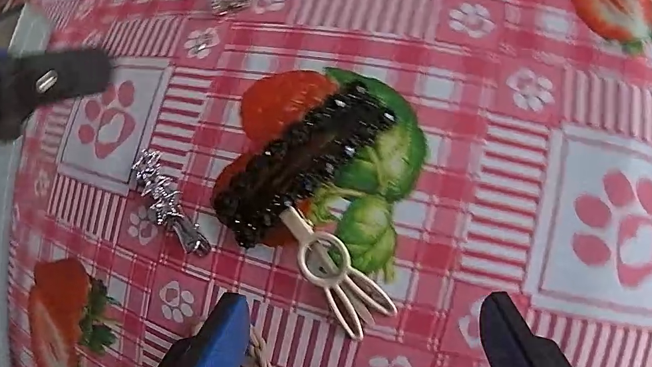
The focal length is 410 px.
[request] What's the biggest dimension of the black beaded barrette at 313,148 (millimetres)? A rough figure will do. Tell me briefly.
[reply] 79 mm.
[request] Give me the depth of the black beaded barrette at 313,148. Answer in millimetres. A rough figure will do. Tell me briefly.
[reply] 157 mm.
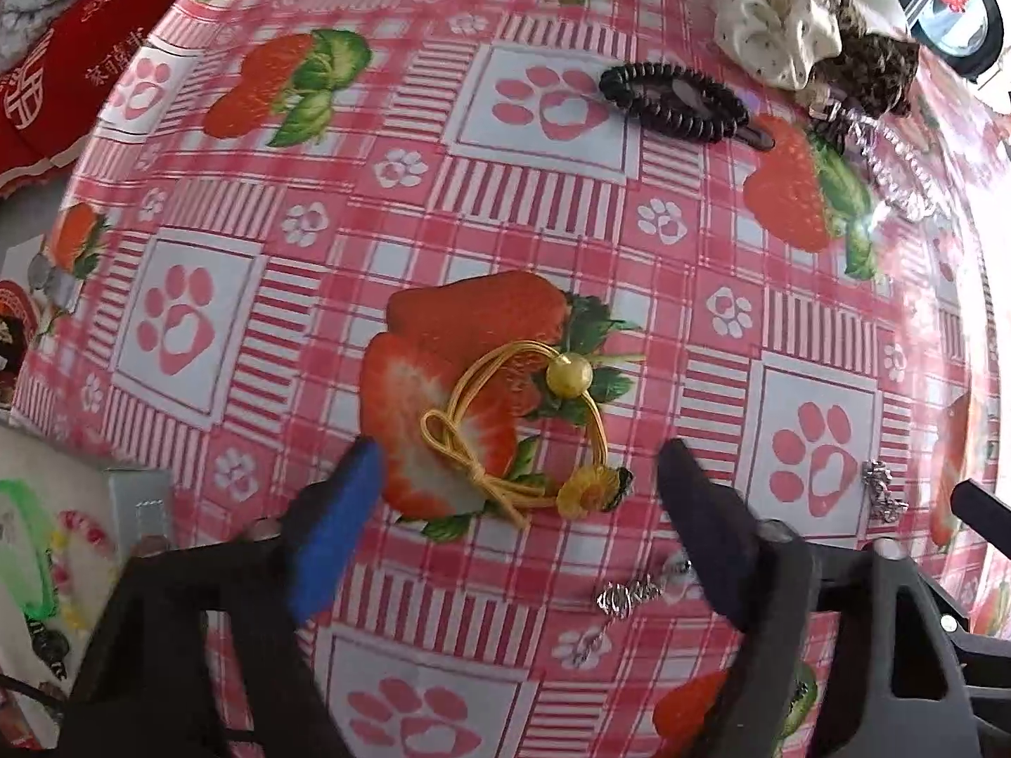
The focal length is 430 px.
[request] Give me the depth of the yellow beaded elastic at 596,486. Answer in millimetres. A rough figure will do. Tell me briefly.
[reply] 112 mm.
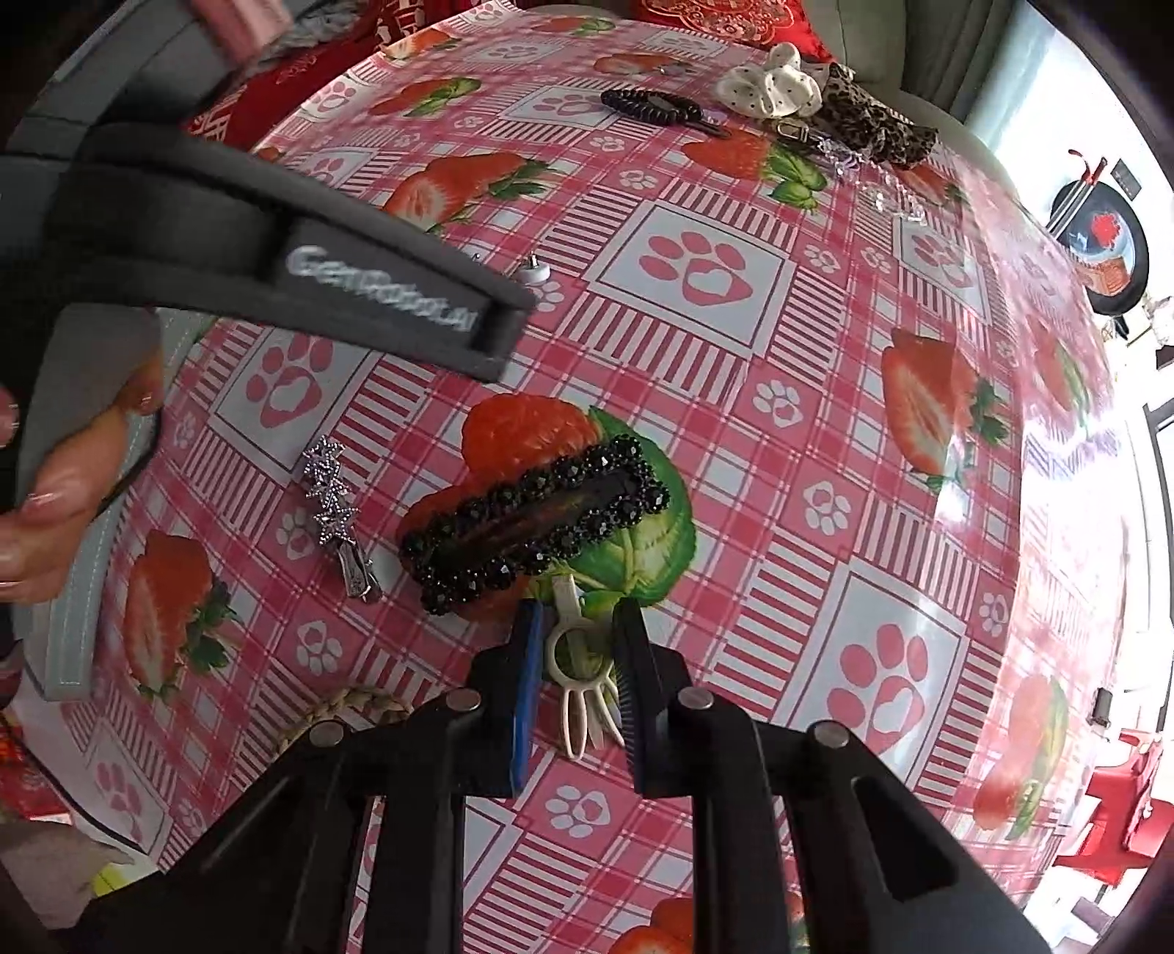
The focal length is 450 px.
[request] Give me the depth of the black beaded barrette at 503,534. Answer in millimetres. A rough figure will do. Tell me briefly.
[reply] 127 mm.
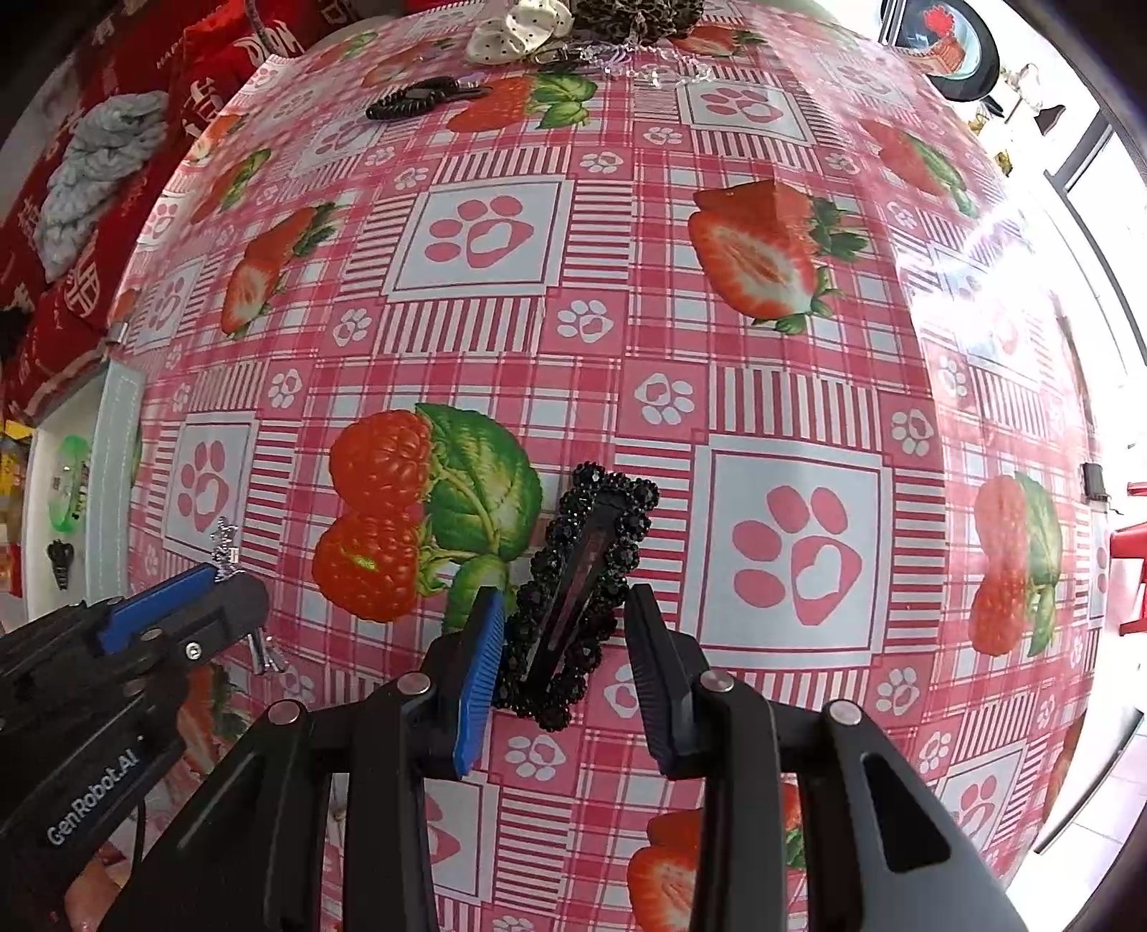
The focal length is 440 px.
[request] Give me the depth of the red strawberry-print cloth at 511,282. Answer in millimetres. A rough figure will do. Tell me briefly.
[reply] 156 mm.
